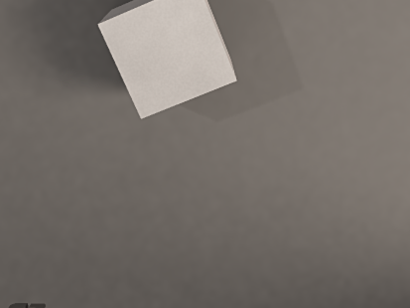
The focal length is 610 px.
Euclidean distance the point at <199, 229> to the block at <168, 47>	0.099m.
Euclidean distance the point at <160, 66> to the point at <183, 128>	0.052m.
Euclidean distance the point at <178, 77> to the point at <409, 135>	0.111m.
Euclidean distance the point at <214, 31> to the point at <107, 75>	0.063m.
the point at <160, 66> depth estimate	0.216m.
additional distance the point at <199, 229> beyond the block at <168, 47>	0.068m.
